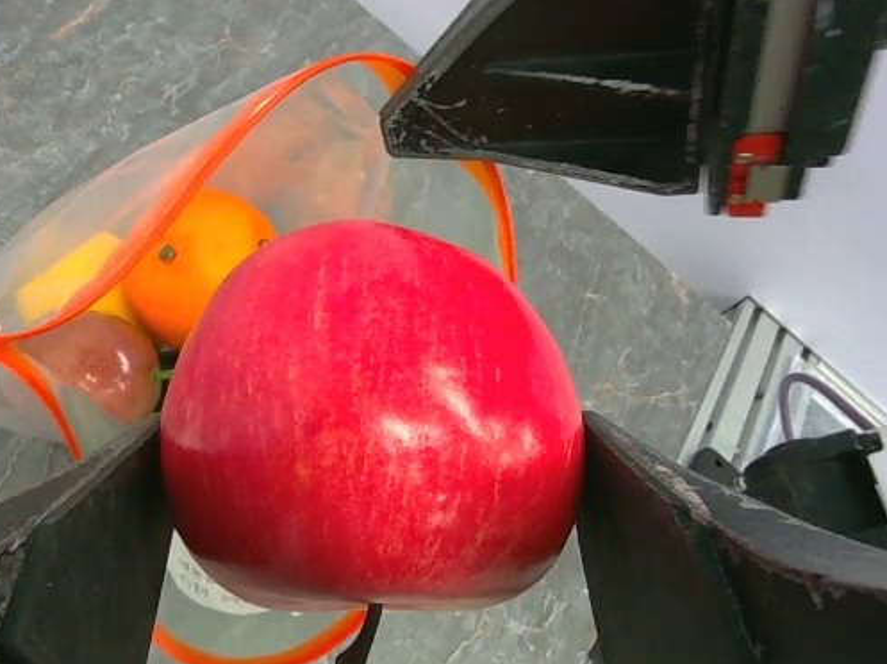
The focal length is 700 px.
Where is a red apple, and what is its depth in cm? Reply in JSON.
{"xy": [372, 436], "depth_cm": 10.0}
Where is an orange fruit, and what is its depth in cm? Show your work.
Location: (218, 231)
Opposite edges: (142, 323), (247, 201)
Span in pixels = sqrt((247 - 142)^2 + (323 - 201)^2) = 161 px
Actual span ≈ 7.2 cm
Depth = focal length * actual span / span in pixels = 700 * 7.2 / 161 = 31.3 cm
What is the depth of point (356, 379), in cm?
10.2
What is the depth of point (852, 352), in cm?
63.8
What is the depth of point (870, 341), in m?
0.624
